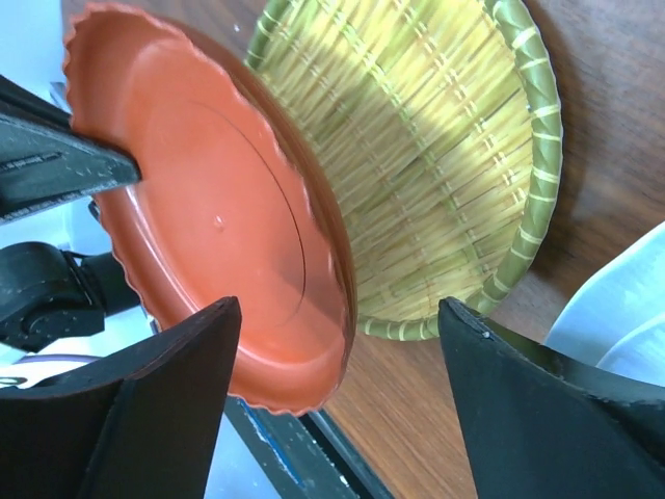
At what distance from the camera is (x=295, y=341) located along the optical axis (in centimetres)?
18.1

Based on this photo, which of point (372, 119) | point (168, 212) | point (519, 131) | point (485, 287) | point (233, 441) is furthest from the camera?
point (233, 441)

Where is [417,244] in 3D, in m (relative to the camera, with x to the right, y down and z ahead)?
(0.035, -0.005, 0.190)

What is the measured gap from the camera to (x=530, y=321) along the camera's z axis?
0.580 feet

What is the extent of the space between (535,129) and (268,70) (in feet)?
0.471

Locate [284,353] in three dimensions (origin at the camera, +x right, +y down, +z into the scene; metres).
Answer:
(-0.027, 0.046, 0.193)

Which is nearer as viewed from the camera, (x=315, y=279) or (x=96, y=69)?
(x=315, y=279)

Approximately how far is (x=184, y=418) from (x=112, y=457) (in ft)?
0.098

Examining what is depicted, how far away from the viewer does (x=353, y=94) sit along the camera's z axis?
0.630 ft

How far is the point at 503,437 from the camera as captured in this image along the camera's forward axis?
0.297ft

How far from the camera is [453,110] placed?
159 mm

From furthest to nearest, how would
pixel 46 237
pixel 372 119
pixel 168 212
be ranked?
pixel 46 237 → pixel 168 212 → pixel 372 119

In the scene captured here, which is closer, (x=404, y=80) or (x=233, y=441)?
(x=404, y=80)

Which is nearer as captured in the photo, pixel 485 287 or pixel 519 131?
pixel 519 131

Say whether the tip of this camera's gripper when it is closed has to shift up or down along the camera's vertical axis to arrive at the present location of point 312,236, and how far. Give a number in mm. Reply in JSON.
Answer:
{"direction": "up", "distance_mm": 25}

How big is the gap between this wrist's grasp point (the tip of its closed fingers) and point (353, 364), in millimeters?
132

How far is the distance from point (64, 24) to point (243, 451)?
20.05 inches

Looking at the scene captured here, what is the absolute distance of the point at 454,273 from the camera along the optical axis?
0.175 m

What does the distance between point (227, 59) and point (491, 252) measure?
0.115 m

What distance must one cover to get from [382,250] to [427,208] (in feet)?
0.119

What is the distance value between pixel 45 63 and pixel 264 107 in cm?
55.4

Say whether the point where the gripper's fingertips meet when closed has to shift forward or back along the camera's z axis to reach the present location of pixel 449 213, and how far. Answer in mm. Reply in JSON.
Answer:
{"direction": "forward", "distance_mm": 23}

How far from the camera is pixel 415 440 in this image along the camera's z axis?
251mm

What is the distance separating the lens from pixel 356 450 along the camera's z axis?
29.5 centimetres

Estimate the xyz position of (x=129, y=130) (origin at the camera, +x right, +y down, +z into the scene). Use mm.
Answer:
(-103, -61, 197)

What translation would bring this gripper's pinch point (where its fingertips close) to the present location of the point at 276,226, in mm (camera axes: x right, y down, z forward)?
(-23, -29, 5)

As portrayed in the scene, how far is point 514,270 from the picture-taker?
150mm
